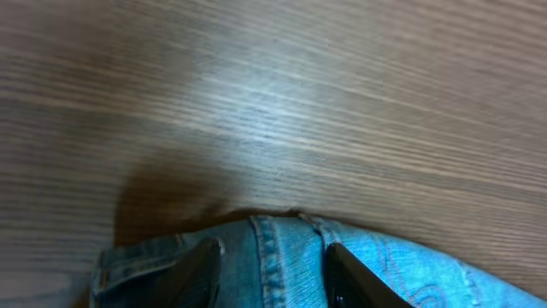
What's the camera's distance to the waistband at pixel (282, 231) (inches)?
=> Somewhere near 5.7 inches.
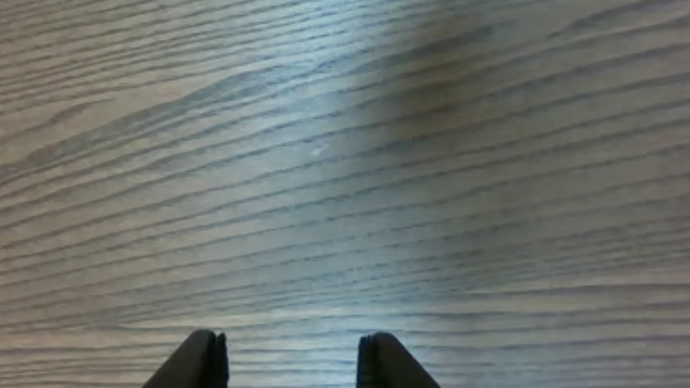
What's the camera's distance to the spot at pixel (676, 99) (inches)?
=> Somewhere near 9.9 inches.
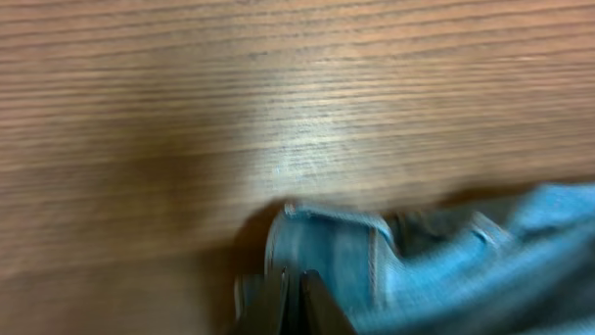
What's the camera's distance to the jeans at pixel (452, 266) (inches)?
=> Somewhere near 5.8 inches.
